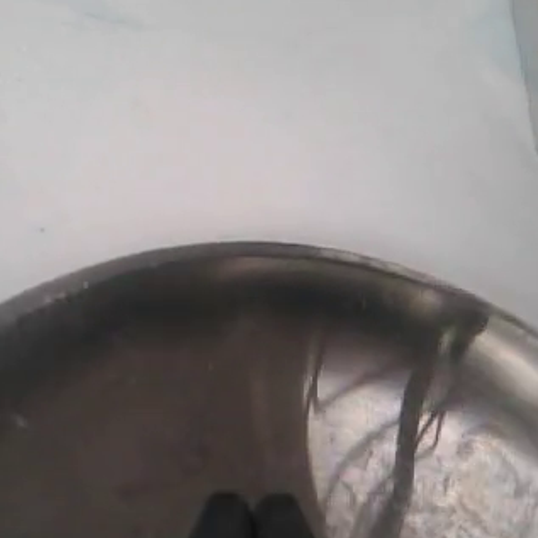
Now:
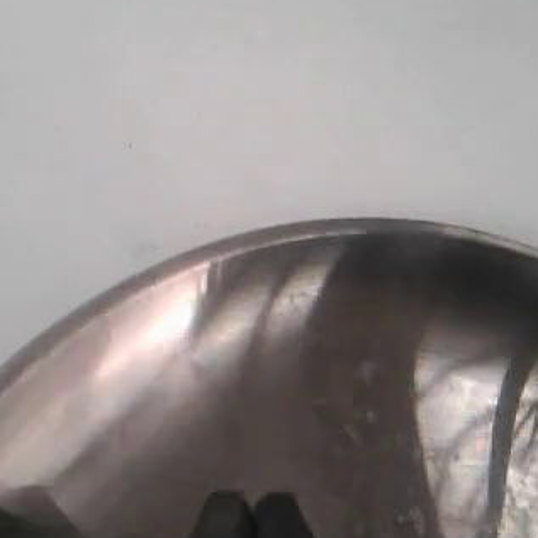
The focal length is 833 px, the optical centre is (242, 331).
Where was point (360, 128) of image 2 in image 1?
[254, 176]
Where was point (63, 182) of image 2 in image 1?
out of view
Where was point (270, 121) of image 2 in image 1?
[171, 182]
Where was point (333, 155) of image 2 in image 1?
[233, 207]
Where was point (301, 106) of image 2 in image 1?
[197, 162]
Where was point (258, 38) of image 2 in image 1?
[148, 99]
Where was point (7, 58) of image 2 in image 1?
out of view
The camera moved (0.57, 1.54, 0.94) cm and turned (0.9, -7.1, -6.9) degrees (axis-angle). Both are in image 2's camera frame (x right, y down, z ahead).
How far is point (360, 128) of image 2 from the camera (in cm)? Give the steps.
Same point in image 1: (254, 176)
Lens distortion: small
Corrected for the turn = (254, 176) rotated by (-0.9, 7.1, 6.9) degrees = (376, 197)
Parallax in y = 197 − 128 = 69 px
Pixels from centre = 197 − 331 = -134 px
Depth = (focal length × move down − pixels from centre × move ahead) ÷ parallax = (833 × 1.54 − (-134) × 0.94) ÷ 69 = (1282.82 − (-125.96)) ÷ 69 = 1408.78 ÷ 69 = 20.4 cm
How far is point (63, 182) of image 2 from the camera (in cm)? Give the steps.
Same point in image 1: out of view, so can't triangulate
Estimated depth ≈ 15.7 cm
